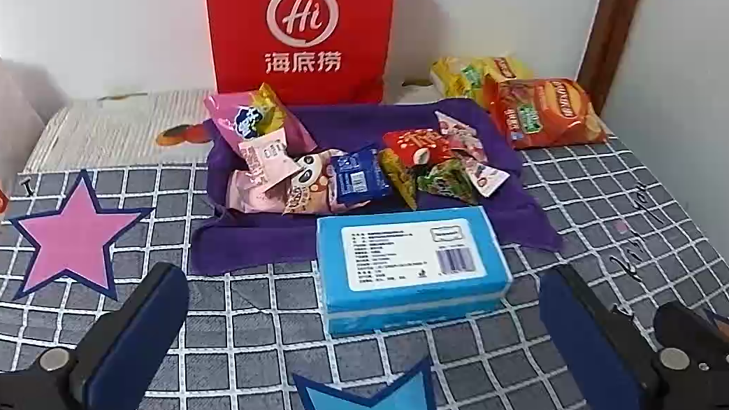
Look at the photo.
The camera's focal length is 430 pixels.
Question: Turning the image 90 degrees clockwise, in which half would the purple fabric tray at pixel column 229, row 241 land, bottom or top?
A. top
B. bottom
Answer: A

Question: Which way should the camera turn, right or left, for the purple fabric tray at pixel column 229, row 241 to leave the frame before whatever is at the centre of the current view does?
A. right
B. left
Answer: A

Question: After a quarter turn clockwise of the image, which of the white barcode label at pixel column 404, row 254 or the blue packet at pixel column 361, row 182 lies closer to the left edge?
A. the blue packet
B. the white barcode label
Answer: B

